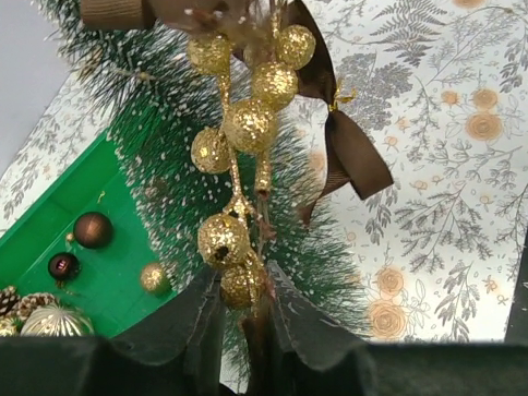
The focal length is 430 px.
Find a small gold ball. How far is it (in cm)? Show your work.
Location: (296, 44)
Opposite edges: (279, 35), (311, 56)
Span in the image = √((311 - 279)² + (56 - 35)²) = 38 px
Physical span ≈ 1.3 cm
Distance = focal length · physical span / span in the image = 430 · 1.3 / 38 = 14.7 cm
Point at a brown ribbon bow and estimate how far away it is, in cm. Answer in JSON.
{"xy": [354, 162], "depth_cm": 21.7}
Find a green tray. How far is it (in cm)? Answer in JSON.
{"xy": [107, 291], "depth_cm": 52.3}
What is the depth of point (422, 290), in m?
0.438
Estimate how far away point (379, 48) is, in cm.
58.3
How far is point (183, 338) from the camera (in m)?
0.080
